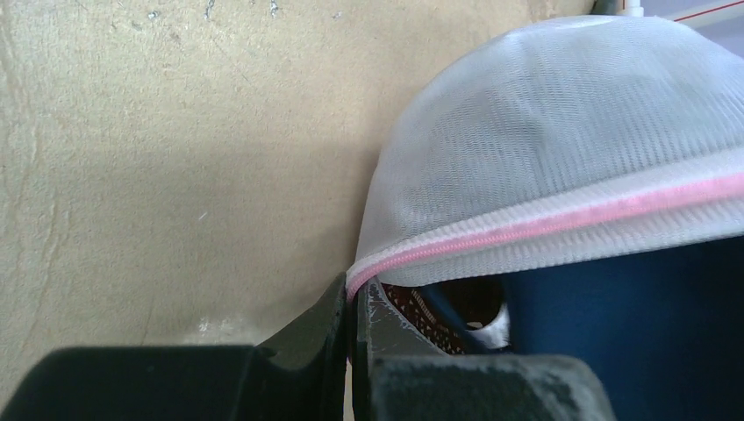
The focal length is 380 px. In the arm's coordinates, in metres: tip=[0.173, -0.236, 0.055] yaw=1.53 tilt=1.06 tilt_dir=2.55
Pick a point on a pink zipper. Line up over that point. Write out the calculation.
Pink zipper: at (724, 188)
Where the gripper would land: (292, 265)
Error right in the image ≈ 0.012 m
Error up in the image ≈ 0.031 m
Image right, in the arm's axes = (cos(yaw), sin(yaw)) = (cos(1.53), sin(1.53)) = (0.041, 0.999)
Image up, in the arm's axes = (-sin(yaw), cos(yaw)) = (-0.999, 0.041)
Move = error right × image right + error up × image up = 0.012 × (0.041, 0.999) + 0.031 × (-0.999, 0.041) = (-0.030, 0.013) m
New position = tip + move = (0.173, -0.236) + (-0.030, 0.013) = (0.143, -0.223) m
Distance to move = √((-0.030)² + 0.013²) = 0.033 m
Lined up to begin with (within 0.02 m)? 0.033 ≥ 0.02, so no
